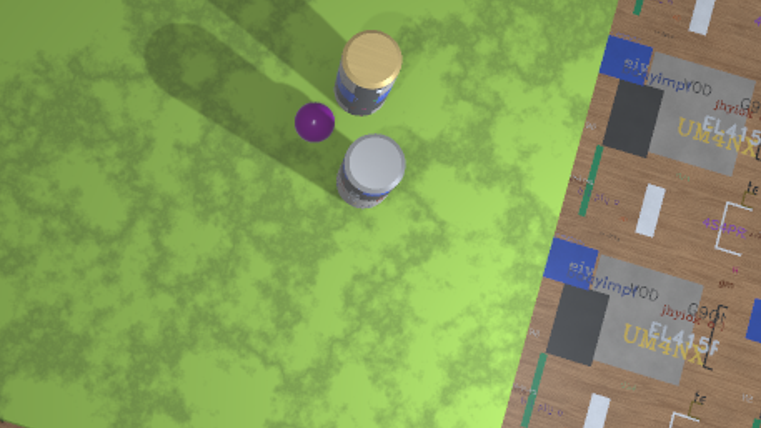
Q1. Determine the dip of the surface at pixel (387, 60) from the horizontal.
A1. about 1°

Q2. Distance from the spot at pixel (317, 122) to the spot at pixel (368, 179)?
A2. about 123 millimeters

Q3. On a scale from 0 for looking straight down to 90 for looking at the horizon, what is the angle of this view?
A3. about 8°

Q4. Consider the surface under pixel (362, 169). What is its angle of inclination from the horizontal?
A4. about 1°

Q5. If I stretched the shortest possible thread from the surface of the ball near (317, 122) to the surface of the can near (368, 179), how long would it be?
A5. about 28 millimeters

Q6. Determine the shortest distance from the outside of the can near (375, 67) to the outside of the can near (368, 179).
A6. about 39 millimeters

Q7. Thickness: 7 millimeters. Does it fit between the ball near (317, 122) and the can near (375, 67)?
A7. yes

